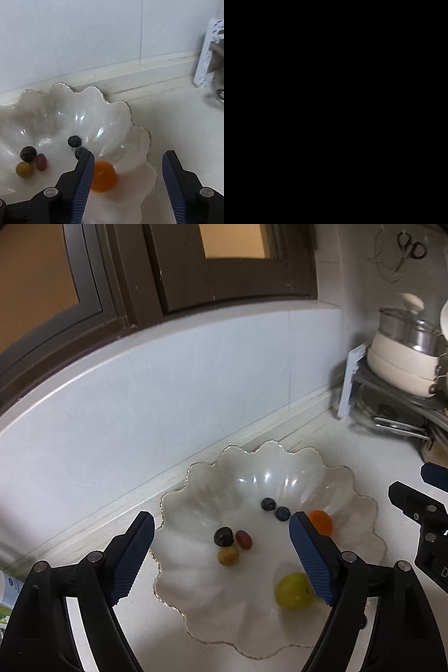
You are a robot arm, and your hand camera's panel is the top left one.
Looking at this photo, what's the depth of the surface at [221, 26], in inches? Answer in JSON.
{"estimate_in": 11.2}

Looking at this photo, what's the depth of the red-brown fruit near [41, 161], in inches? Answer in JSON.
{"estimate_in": 11.2}

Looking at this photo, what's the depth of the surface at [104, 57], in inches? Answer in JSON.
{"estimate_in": 13.9}

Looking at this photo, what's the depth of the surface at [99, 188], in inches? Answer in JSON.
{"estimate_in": 9.7}

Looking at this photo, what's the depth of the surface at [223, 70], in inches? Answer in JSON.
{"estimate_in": 13.9}

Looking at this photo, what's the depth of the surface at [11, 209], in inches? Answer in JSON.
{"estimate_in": 2.7}

